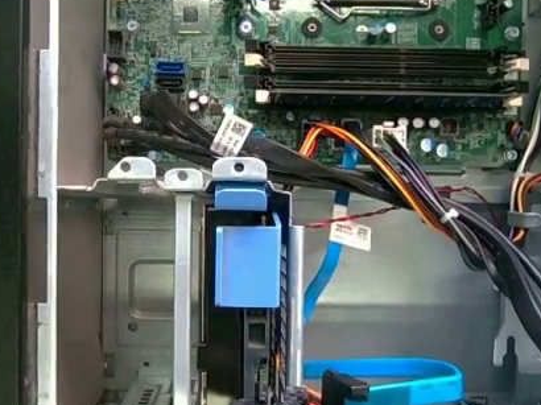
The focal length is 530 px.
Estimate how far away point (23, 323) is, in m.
0.154
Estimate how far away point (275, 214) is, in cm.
17.8
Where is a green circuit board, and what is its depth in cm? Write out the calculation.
Pixel: (170, 13)
Edge pixels: (109, 29), (519, 32)
Apparent span = sqrt((519 - 109)^2 + (32 - 29)^2) = 410 px
True span ≈ 24.0 cm
Distance = focal length * true span / apparent span = 530 * 24.0 / 410 = 31.0 cm
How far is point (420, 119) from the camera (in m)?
0.297
